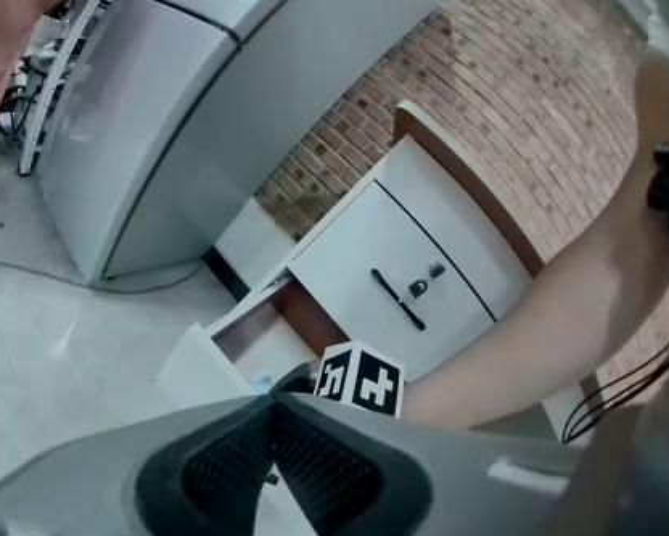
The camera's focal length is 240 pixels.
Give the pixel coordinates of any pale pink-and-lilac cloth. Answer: I can't spot any pale pink-and-lilac cloth.
Estimate depth: the spot at <61, 330>. Answer: The camera sees the spot at <61, 330> at a depth of 32.9 cm.
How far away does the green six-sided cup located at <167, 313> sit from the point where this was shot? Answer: I can't tell, because I don't see any green six-sided cup.
